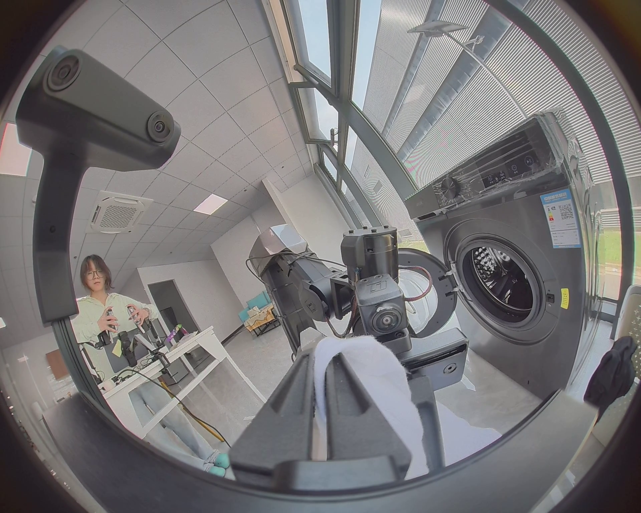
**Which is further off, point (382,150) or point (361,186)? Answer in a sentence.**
Seen from the camera, of point (382,150) and point (361,186) the further one is point (361,186).

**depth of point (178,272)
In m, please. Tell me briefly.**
Looking through the camera, point (178,272) is about 4.3 m away.

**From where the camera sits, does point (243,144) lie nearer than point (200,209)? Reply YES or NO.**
YES.

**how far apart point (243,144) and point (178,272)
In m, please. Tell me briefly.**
Point (243,144) and point (178,272) are 4.3 m apart.

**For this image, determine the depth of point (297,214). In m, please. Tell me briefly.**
The photo places point (297,214) at a depth of 4.5 m.

